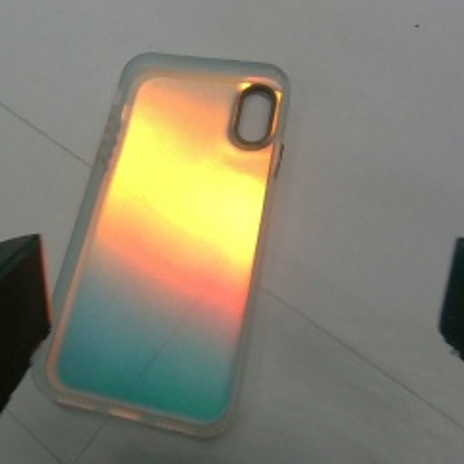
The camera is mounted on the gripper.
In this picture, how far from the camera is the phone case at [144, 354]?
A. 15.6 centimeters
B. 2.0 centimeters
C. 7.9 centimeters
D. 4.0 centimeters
A.

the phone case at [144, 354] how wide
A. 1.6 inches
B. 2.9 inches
B.

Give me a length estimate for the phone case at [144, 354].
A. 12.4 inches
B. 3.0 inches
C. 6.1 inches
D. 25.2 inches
C.

